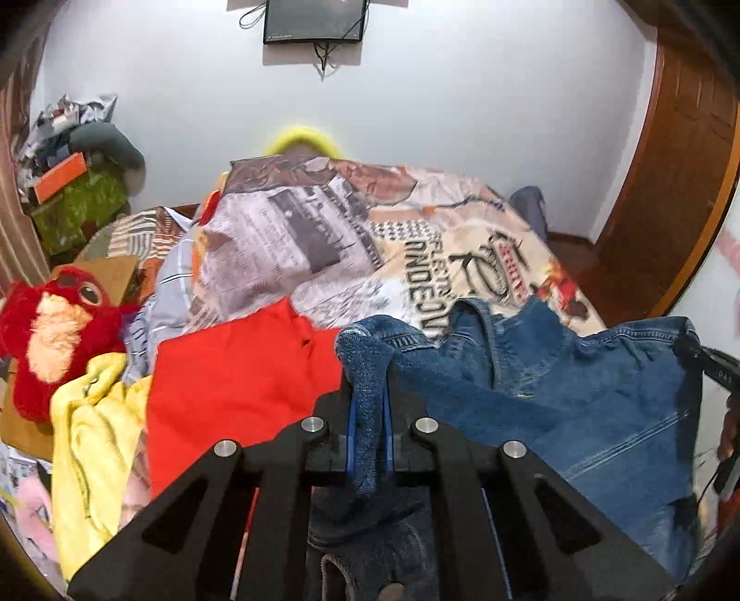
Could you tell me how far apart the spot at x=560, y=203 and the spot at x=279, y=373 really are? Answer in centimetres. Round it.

197

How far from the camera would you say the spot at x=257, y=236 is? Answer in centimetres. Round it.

39

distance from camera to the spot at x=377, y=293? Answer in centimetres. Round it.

44

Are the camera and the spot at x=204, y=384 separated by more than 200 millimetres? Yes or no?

Yes

